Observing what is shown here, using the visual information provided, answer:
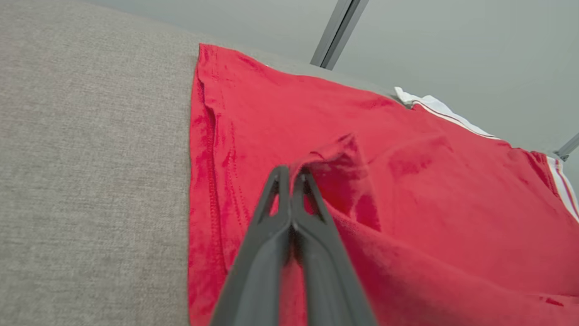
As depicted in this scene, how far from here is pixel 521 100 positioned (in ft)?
2.971

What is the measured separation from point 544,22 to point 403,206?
33.35 inches

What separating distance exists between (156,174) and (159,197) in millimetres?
16

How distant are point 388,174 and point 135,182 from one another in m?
0.178

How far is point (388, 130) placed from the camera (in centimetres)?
30.3

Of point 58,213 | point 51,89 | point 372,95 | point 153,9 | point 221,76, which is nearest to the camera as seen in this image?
point 58,213

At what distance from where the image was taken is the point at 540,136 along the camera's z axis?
1.043 metres

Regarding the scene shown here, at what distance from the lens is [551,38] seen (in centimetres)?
76.3

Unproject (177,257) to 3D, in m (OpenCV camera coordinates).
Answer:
(-0.051, 0.043, 0.149)

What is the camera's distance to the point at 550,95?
91.2cm

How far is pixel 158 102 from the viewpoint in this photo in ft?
0.722

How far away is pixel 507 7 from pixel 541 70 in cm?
27.6

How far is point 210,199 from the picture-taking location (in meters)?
0.171

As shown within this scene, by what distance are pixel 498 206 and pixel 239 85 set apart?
26.0 cm

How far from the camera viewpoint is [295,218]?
0.267 feet

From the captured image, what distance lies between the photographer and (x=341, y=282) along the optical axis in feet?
0.210

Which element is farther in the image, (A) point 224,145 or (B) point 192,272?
(A) point 224,145

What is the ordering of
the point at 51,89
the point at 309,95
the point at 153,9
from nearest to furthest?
the point at 51,89
the point at 309,95
the point at 153,9

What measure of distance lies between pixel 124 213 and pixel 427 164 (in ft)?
0.812

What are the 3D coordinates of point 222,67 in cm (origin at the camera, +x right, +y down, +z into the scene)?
(-6.0, -8.5, 27.3)

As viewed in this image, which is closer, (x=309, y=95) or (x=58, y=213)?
(x=58, y=213)

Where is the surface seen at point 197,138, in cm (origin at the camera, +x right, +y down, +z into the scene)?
(-6.0, -1.6, 20.3)

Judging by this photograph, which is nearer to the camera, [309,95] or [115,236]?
[115,236]
